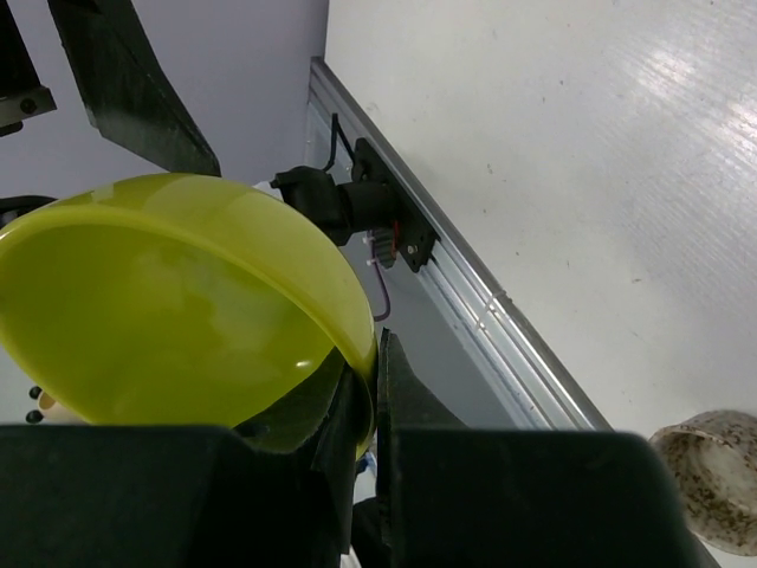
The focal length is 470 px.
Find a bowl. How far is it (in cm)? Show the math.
Position in the image: (707, 473)
Endpoints: (703, 413), (703, 539)
Span in pixels = 539 - 413 = 126 px
Real span ≈ 7.2 cm
Depth = focal length * real span / span in pixels = 470 * 7.2 / 126 = 26.9 cm
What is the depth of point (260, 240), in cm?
10.3
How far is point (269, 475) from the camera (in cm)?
4.4
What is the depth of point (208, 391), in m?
0.168
